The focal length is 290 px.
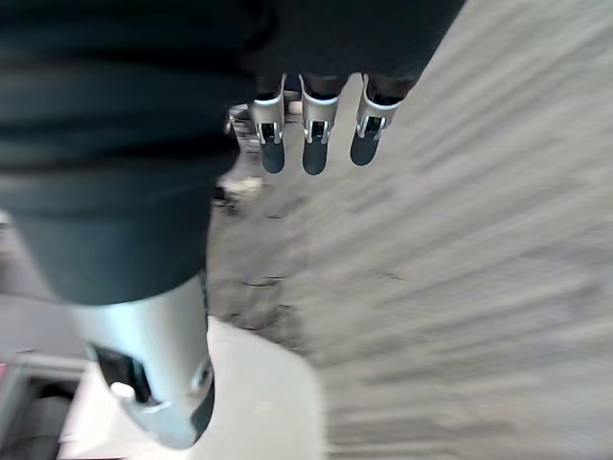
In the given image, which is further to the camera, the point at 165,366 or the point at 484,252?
the point at 484,252

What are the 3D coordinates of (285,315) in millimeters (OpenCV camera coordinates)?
(-50, 291, 1129)

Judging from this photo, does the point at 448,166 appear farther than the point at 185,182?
Yes

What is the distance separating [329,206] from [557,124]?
0.658 metres

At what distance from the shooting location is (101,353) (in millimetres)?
78

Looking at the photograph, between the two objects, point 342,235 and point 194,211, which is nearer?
point 194,211

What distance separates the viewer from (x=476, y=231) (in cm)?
67.5

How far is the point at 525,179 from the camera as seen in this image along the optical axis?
0.628 m

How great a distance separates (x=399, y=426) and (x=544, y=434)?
29.2 cm

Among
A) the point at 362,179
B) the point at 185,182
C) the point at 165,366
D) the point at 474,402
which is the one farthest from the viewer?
the point at 362,179

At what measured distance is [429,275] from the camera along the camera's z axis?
2.397 ft

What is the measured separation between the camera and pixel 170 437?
0.341 feet

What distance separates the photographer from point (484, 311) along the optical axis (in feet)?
2.037

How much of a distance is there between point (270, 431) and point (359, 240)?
0.589 meters

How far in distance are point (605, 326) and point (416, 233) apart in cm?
40.5

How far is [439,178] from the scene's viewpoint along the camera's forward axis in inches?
30.71

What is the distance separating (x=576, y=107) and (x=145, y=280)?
0.851 meters

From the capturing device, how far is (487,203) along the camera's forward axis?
0.674 m

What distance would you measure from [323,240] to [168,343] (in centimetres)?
99.9

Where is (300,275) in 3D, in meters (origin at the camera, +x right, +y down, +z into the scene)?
(0.006, 0.133, 1.122)

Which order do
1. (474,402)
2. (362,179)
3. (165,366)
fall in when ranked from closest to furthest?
(165,366) < (474,402) < (362,179)

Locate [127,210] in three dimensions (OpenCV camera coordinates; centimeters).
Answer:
(-3.3, -0.6, 5.6)

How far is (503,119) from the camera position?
0.695 meters
